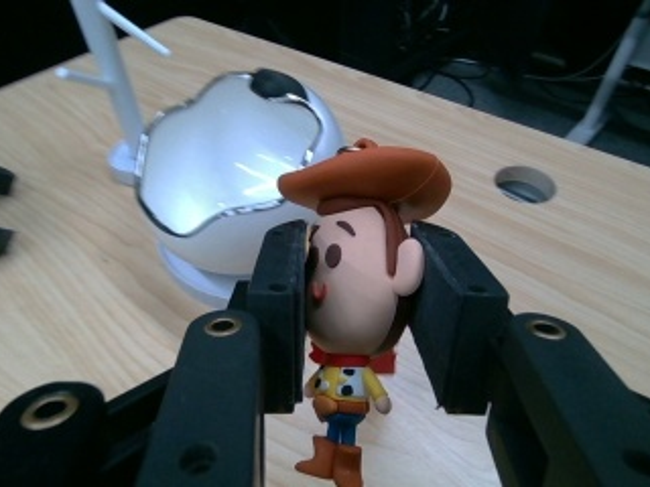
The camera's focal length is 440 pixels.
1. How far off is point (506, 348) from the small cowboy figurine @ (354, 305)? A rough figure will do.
Around 31 mm
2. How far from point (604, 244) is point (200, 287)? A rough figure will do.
Around 289 mm
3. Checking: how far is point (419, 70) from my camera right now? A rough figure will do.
Around 1814 mm
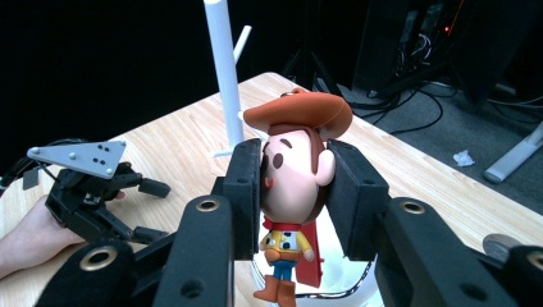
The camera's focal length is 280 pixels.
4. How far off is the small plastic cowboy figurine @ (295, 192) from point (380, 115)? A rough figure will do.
Around 1591 mm
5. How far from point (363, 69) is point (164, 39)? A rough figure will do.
Around 1064 mm
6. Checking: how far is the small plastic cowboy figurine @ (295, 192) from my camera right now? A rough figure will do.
Around 91 mm
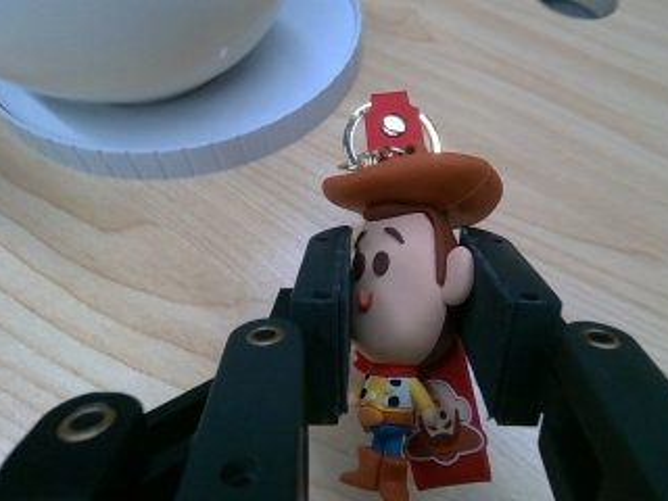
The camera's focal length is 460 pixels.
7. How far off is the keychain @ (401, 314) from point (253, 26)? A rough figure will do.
Around 118 mm
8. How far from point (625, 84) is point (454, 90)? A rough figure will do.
Around 86 mm
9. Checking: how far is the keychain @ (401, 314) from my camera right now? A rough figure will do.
Around 88 mm
